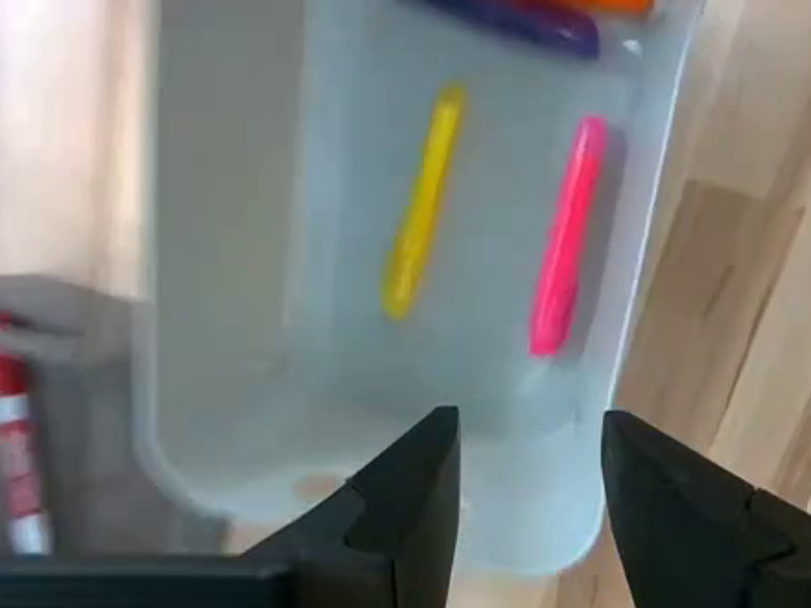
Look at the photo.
| axial distance tip to the yellow marker near [423, 199] (cm) | 12.9 |
| axial distance tip to the pink marker near [566, 234] (cm) | 12.2 |
| offset from gripper axis to the yellow marker near [423, 199] (cm; count left and down as positive) | +3.5, -2.7 |
| side offset the pink marker near [566, 234] (cm; count left as positive) | -1.8 |
| Fingers up or down in cam image for the pink marker near [566, 234] | up |
